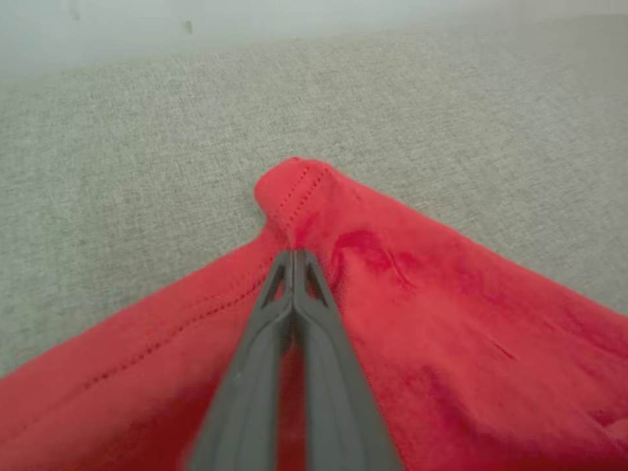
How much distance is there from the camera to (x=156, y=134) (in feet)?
0.41

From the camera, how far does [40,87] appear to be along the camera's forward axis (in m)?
0.13

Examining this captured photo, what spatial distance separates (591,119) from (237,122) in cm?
19.8

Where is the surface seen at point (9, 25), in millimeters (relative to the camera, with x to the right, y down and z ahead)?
(-223, -154, 201)

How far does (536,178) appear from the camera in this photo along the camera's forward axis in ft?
0.51

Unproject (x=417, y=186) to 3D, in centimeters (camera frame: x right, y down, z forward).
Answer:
(4.1, -2.0, 13.1)

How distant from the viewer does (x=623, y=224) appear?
152 mm

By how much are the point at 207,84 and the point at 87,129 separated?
0.179 ft

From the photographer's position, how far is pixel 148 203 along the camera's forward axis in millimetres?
108

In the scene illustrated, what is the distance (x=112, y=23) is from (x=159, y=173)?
0.21 metres

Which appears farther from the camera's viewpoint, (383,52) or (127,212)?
(383,52)

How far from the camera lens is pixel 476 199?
5.48 inches

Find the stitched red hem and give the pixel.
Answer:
(297, 187)

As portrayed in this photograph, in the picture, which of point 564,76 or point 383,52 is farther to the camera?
point 564,76

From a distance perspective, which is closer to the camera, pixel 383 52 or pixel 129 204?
pixel 129 204

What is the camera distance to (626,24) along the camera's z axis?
0.867 feet

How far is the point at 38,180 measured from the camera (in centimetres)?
10.5

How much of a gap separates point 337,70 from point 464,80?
7.4 centimetres
